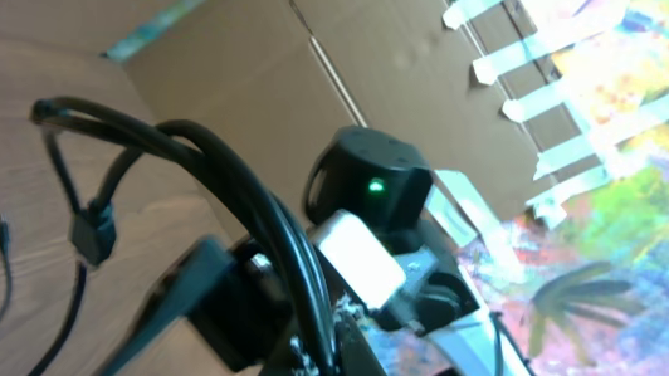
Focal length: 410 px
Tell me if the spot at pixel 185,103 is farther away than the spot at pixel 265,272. yes
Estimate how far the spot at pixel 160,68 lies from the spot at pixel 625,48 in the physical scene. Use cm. 105.8
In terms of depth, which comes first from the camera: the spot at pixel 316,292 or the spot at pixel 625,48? spot at pixel 316,292
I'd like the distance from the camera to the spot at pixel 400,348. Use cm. 105.0
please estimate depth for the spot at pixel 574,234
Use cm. 94.7
